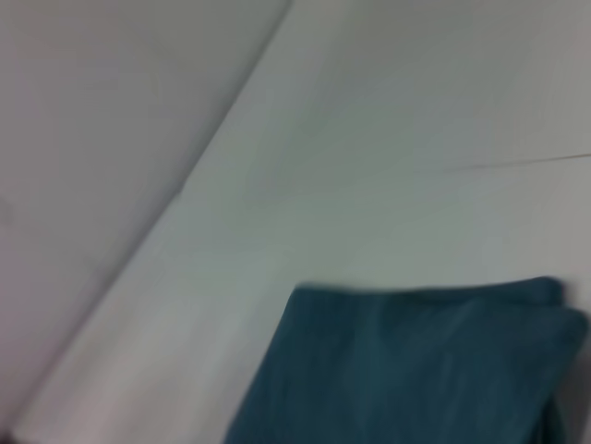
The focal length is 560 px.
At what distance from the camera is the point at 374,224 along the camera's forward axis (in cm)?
54.7

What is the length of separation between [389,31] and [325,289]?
429 millimetres

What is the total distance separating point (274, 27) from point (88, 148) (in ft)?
1.414

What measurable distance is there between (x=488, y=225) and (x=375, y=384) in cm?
15.5

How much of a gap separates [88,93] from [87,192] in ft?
0.499

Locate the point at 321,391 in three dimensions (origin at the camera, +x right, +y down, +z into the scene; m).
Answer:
(0.016, 0.135, 0.453)

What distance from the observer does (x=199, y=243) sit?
0.776 metres

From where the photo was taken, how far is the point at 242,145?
0.888 meters

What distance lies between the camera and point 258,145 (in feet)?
2.780

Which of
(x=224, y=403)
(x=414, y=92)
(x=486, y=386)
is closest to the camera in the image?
(x=486, y=386)

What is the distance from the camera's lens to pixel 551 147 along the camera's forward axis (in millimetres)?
458

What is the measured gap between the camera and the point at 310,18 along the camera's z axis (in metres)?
1.021

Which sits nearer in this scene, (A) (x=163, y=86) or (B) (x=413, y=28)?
(B) (x=413, y=28)

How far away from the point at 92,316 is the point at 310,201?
0.420 meters

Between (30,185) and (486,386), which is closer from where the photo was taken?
(486,386)

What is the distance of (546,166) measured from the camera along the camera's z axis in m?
0.450

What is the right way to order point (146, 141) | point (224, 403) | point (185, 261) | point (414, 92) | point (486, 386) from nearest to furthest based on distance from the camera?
point (486, 386) < point (224, 403) < point (414, 92) < point (185, 261) < point (146, 141)

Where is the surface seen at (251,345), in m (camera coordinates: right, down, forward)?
(-0.049, 0.120, 0.555)

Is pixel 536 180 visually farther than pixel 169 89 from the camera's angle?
No

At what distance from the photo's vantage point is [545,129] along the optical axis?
47.4 centimetres

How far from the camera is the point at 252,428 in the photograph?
1.569ft

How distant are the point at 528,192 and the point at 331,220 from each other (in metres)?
0.214

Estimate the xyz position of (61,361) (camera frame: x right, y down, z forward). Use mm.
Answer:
(-353, 201, 830)
